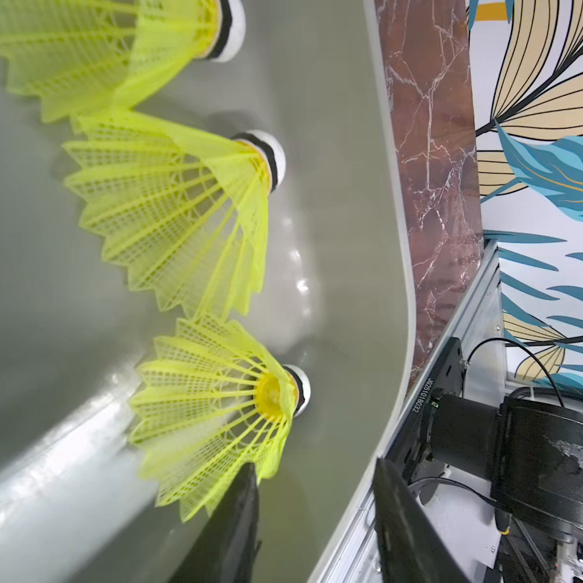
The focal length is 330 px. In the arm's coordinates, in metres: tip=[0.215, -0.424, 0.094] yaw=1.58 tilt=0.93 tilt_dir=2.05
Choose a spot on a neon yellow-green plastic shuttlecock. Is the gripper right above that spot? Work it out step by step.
Neon yellow-green plastic shuttlecock: at (169, 235)
Going straight down, the gripper lands at: (198, 410)
Error right in the image ≈ -0.006 m
Error up in the image ≈ 0.067 m
Image right, in the arm's axes = (cos(yaw), sin(yaw)) = (cos(1.58), sin(1.58)) = (-0.009, 1.000)
Image up, in the arm's axes = (-sin(yaw), cos(yaw)) = (-1.000, -0.009)
Move = error right × image right + error up × image up = -0.006 × (-0.009, 1.000) + 0.067 × (-1.000, -0.009) = (-0.067, -0.007) m
Target = tip + move = (0.215, -0.424) + (-0.067, -0.007) = (0.148, -0.431) m
Distance to move = √((-0.067)² + (-0.007)²) = 0.067 m
Lined up (within 0.02 m)? 0.067 ≥ 0.02, so no
